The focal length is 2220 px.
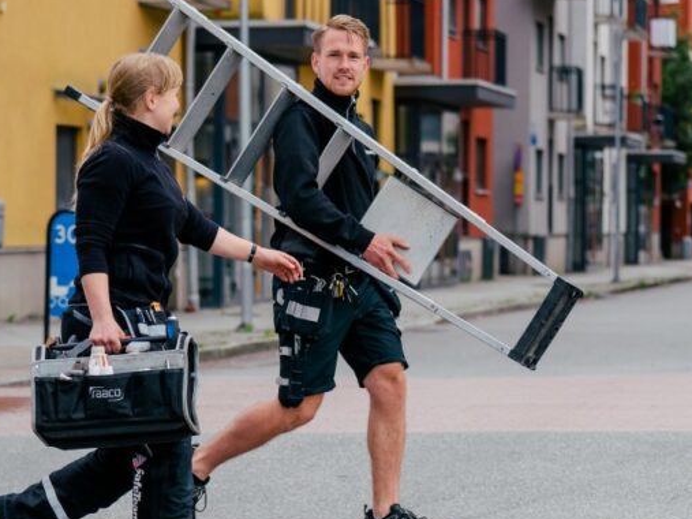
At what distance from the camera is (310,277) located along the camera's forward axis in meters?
7.81

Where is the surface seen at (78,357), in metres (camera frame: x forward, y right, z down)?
(6.74, -0.81, 0.30)

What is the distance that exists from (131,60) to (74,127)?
64.5 feet

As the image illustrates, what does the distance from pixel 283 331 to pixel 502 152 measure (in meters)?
44.0

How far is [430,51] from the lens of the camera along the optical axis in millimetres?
41972

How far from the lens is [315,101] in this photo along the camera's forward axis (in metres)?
7.69

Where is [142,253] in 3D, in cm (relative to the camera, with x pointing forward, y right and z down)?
(692, -64, -2)

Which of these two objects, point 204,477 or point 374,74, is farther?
point 374,74

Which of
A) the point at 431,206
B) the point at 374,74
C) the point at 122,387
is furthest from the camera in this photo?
the point at 374,74

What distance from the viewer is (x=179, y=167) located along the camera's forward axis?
94.6ft

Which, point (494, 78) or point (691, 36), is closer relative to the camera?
point (494, 78)

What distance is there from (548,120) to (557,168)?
2.01 metres

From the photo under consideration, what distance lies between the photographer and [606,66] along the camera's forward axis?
6552 cm

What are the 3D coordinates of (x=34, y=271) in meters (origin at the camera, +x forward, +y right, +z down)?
(24.72, -3.47, 0.13)

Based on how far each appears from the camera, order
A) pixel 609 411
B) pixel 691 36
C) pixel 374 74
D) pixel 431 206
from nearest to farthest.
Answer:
1. pixel 431 206
2. pixel 609 411
3. pixel 374 74
4. pixel 691 36

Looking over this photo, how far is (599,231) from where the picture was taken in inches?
2548

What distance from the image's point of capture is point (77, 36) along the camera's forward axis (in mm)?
26139

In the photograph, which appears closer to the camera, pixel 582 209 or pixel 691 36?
pixel 582 209

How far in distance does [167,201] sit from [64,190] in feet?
64.0

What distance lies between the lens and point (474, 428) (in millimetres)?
12944

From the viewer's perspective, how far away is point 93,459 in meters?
6.98

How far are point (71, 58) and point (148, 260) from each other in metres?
19.4

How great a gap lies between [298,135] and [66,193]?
18767 millimetres
